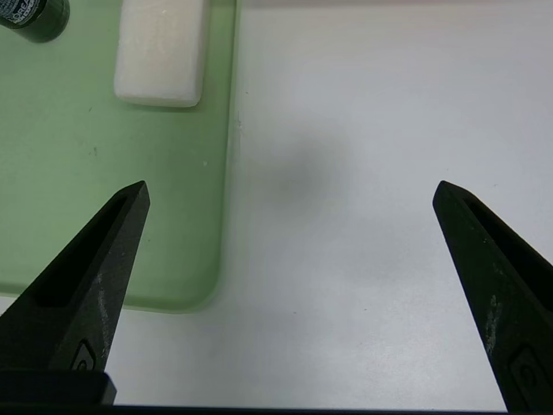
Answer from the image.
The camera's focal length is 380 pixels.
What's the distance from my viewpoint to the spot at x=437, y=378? 25.7 centimetres
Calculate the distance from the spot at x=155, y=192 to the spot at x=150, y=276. 6.2 centimetres
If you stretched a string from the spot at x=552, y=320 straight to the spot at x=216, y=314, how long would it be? 22.2 centimetres
